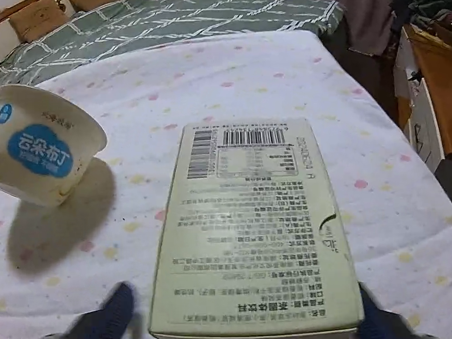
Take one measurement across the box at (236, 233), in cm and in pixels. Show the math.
Actual size ≈ 7.3 cm
Edge pixels: (160, 236), (344, 231)
Size in the image = √((344 - 160)² + (236 - 231)²) = 184 px
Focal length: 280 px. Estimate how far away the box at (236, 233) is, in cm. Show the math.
Depth = focal length × actual size / size in the image = 280 × 7.3 / 184 = 11.1 cm
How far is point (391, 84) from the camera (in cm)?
189.7
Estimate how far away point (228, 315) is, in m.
0.09
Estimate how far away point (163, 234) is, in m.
0.11
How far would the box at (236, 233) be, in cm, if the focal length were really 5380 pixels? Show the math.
Depth = focal length × actual size / size in the image = 5380 × 7.3 / 184 = 213.4 cm
